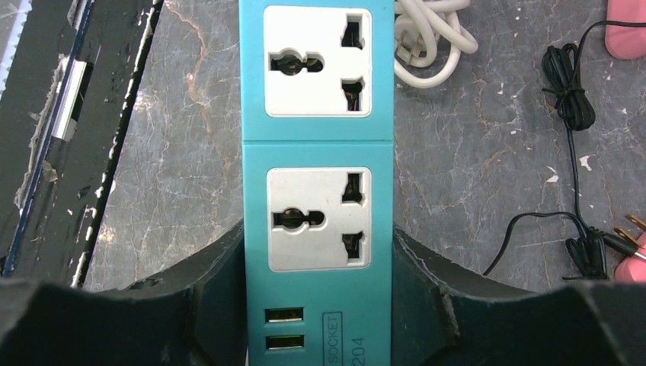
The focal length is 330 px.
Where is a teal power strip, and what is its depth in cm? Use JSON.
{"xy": [317, 45], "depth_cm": 10.2}
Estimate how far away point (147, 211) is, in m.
0.260
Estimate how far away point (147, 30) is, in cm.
28.1
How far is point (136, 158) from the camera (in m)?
0.267
